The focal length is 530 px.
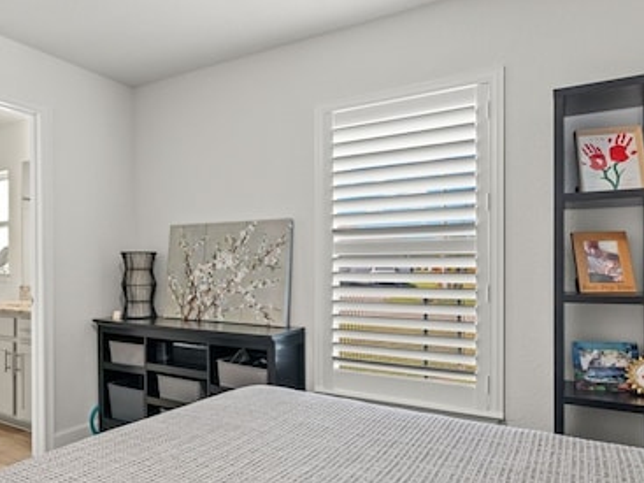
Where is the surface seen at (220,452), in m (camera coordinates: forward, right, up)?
(1.37, -0.28, -0.57)

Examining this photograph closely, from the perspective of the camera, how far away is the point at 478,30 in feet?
9.11

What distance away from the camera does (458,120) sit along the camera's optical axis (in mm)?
2791

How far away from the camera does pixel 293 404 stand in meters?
1.85

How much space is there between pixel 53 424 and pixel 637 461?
3234 millimetres

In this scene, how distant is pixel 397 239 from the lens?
2.90 m

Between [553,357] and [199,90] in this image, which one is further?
[199,90]

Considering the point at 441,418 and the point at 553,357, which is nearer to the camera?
the point at 441,418

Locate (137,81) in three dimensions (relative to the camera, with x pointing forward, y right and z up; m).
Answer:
(3.88, -1.37, 1.16)

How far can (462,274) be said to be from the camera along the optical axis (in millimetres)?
2737

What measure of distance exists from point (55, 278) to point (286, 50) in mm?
2080

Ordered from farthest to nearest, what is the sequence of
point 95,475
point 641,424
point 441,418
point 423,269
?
point 423,269 → point 641,424 → point 441,418 → point 95,475

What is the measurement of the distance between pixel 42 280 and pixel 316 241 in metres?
1.78

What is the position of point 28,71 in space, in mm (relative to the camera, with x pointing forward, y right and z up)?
(3236, -1828, 1051)

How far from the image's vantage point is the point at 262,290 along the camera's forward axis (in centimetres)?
328

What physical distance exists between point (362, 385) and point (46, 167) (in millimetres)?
2422

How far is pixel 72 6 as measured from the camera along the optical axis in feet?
9.08

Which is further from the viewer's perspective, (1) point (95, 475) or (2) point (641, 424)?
(2) point (641, 424)

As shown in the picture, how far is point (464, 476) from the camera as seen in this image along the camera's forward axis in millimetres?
1284

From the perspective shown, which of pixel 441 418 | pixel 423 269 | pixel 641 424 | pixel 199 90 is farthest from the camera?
pixel 199 90

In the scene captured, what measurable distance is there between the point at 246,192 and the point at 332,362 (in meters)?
1.23

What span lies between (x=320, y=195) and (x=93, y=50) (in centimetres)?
171

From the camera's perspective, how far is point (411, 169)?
2.89 metres
